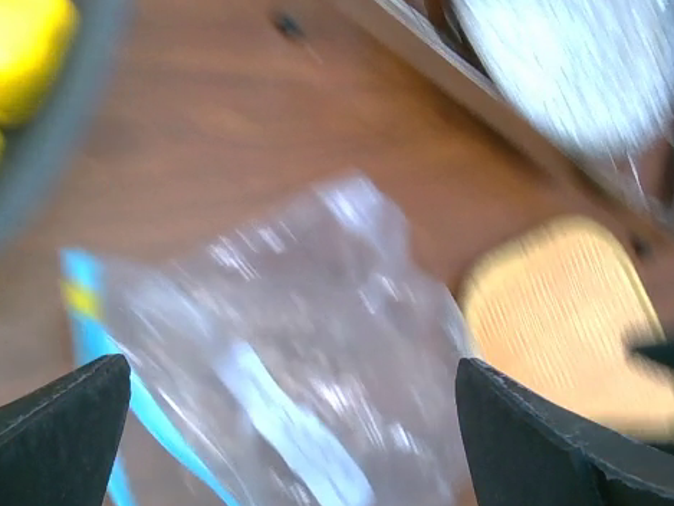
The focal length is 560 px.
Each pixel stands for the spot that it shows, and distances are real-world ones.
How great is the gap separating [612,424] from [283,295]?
295mm

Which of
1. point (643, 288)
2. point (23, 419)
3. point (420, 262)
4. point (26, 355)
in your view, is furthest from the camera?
point (643, 288)

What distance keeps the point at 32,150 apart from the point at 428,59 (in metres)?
0.271

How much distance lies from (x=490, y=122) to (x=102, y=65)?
0.289 meters

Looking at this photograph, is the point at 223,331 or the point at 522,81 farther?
the point at 522,81

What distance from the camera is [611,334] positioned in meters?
0.476

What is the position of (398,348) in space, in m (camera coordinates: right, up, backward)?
(0.044, -0.069, -0.402)

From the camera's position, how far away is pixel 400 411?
1.276ft

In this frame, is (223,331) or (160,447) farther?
(223,331)

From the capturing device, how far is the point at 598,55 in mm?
500

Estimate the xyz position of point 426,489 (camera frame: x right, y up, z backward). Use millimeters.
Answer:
(62, -164, -382)

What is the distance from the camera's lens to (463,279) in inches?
17.36

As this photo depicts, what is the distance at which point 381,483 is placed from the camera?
0.369 metres

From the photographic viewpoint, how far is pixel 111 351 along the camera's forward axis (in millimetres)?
250

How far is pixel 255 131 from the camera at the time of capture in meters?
0.397

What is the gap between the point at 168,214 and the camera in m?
0.356

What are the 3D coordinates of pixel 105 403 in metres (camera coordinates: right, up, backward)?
(-0.054, -0.035, -0.128)

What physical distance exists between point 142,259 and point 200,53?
0.154 metres

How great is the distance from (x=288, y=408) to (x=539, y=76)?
0.328 m

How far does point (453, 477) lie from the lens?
39.3 centimetres

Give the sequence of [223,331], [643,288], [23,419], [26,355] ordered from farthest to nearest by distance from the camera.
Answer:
[643,288] → [223,331] → [26,355] → [23,419]

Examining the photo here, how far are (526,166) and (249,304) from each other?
0.938ft
